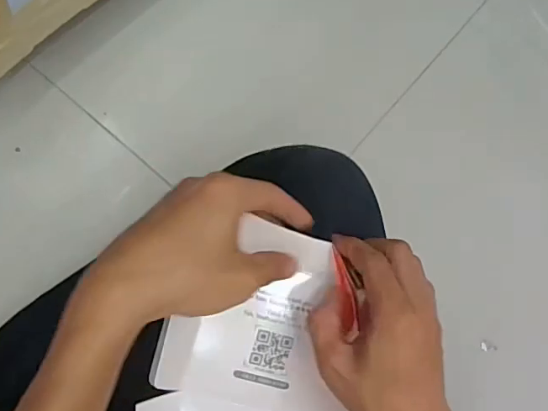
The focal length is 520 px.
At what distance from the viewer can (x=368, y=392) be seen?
285 millimetres

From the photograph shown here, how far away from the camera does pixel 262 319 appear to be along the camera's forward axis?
35.4 cm

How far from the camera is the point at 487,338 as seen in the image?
1.986 feet

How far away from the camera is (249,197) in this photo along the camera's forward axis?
30.2cm

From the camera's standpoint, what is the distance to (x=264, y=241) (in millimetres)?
355

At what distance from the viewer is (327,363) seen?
0.30 meters

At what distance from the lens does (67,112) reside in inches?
22.20

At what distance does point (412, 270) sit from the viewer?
0.32 meters

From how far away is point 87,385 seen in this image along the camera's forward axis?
0.745 feet
